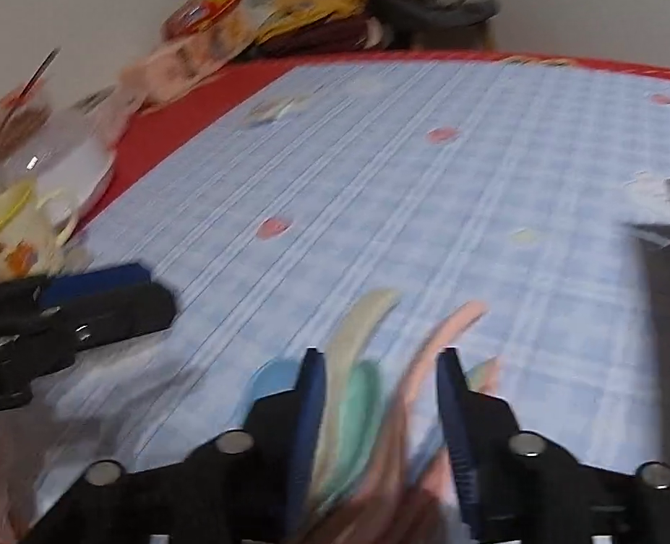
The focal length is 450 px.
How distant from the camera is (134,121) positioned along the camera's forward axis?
686mm

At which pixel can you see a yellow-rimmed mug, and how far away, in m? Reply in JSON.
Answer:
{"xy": [13, 235], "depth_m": 0.311}

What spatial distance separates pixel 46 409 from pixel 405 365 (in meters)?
0.24

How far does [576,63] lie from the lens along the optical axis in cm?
41.2

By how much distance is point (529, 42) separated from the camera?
103.4 centimetres

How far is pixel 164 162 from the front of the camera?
48.8 centimetres

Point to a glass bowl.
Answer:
[56, 156]

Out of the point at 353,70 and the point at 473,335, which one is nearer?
the point at 473,335

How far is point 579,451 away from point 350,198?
9.19 inches

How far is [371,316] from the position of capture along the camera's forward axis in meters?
0.22

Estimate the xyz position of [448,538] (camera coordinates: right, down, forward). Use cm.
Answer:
(4.0, 10.2, 14.3)

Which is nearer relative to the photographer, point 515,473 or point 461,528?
point 515,473

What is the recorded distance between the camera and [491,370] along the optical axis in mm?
189

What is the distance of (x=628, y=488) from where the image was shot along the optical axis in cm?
6.5

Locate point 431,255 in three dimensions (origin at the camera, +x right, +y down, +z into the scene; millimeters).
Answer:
(56, -10, 257)

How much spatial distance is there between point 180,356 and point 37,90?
0.37 meters

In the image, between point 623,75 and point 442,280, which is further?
point 623,75

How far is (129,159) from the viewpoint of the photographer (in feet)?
1.77

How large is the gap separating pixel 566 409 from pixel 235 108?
528 millimetres

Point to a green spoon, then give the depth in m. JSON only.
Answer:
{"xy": [360, 402], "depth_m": 0.174}

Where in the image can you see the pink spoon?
(439, 344)
